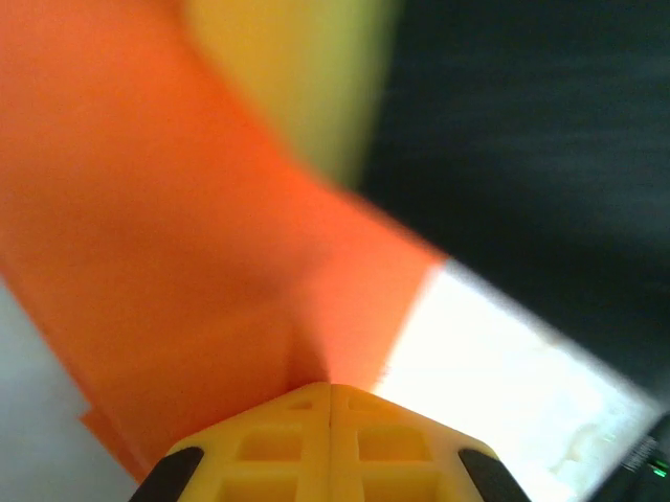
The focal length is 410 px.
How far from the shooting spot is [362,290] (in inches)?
3.68

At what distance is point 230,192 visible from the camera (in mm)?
69

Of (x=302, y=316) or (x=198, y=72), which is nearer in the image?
(x=198, y=72)

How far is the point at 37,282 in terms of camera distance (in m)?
0.057

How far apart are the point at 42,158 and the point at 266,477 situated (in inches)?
2.08

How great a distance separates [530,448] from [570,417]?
37 millimetres

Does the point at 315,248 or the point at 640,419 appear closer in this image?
the point at 315,248

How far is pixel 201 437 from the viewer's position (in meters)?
0.067

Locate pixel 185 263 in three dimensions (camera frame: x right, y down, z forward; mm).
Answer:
(-24, 1, 68)

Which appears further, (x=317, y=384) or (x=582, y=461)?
(x=582, y=461)

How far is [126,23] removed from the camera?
5.4 cm

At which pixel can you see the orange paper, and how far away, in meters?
(188, 260), 0.068 meters

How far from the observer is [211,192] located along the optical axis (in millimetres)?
67

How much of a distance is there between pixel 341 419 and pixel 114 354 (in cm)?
4.0

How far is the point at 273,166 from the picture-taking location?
7.2 cm

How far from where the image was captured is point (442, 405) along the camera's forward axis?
0.129 m

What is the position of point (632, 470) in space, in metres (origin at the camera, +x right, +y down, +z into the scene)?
(0.218, 0.155, 0.292)

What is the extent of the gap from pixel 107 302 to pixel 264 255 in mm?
27
